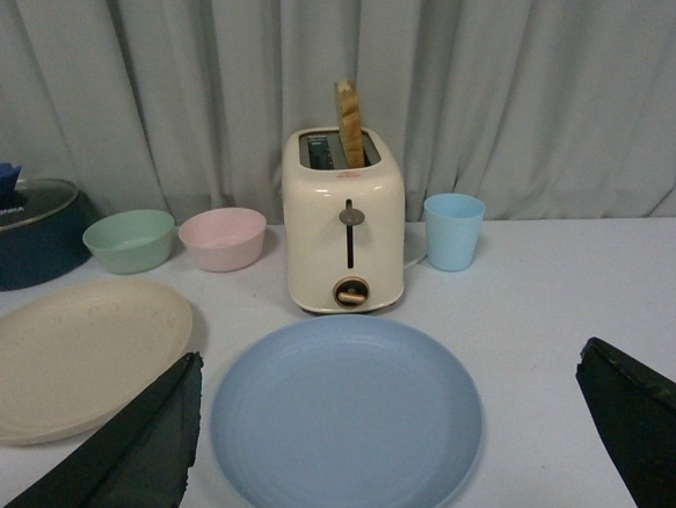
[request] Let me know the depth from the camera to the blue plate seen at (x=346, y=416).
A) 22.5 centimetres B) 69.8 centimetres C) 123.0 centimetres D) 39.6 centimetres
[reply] D
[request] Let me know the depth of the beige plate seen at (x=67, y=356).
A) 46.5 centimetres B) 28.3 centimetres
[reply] A
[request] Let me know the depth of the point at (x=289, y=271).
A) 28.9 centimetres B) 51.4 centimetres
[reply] B
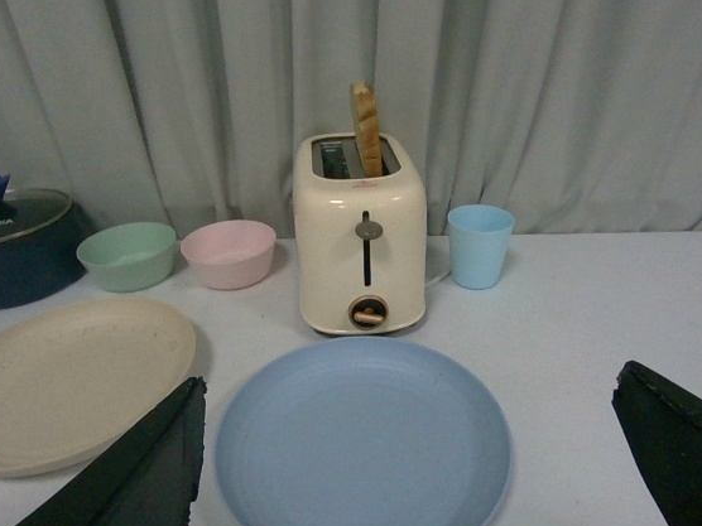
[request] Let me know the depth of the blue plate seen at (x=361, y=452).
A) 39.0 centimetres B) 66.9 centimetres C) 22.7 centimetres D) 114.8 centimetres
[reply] A
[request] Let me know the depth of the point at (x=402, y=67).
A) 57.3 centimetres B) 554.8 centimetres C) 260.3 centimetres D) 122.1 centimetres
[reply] A
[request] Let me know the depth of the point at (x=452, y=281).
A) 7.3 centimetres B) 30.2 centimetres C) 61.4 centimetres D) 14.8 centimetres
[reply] C
